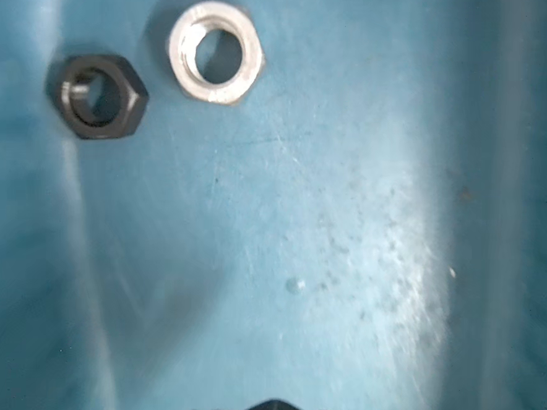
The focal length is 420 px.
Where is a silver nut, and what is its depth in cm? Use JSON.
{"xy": [211, 17], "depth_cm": 10.6}
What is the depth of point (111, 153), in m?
0.122
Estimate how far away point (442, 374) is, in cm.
14.1
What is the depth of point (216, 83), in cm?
11.7
